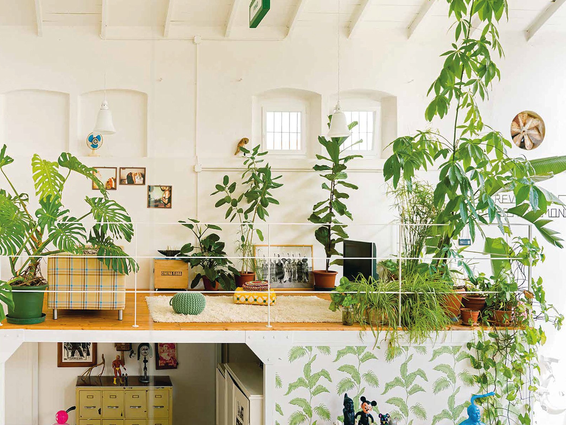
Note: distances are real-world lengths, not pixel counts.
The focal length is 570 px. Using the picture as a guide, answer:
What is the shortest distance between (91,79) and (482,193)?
4205 millimetres

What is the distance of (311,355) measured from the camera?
4111 millimetres

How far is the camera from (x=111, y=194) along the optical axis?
607cm

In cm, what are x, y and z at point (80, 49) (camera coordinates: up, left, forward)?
(172, 213, 602)

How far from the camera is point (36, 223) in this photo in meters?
4.75

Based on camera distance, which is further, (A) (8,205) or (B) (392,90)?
(B) (392,90)

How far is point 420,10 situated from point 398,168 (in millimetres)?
2646

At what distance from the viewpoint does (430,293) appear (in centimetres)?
415

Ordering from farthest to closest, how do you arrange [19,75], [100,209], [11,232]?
[19,75]
[100,209]
[11,232]

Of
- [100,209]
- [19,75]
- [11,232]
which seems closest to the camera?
[11,232]

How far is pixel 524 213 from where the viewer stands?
4.32 meters

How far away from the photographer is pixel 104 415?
559cm

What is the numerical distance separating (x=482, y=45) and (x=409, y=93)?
2.46m

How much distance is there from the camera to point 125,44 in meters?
6.09

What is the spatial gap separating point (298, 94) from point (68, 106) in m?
2.47

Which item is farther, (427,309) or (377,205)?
(377,205)

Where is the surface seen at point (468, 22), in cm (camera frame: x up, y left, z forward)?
(125, -123, 376)

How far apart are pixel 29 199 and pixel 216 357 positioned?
100 inches

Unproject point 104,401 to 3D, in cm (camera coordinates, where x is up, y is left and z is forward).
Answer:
(-185, 175, 561)

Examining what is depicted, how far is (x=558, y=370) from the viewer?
20.1 feet

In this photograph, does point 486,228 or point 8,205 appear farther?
point 486,228

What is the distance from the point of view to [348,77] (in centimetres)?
626

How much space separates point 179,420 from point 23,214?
2.99 metres
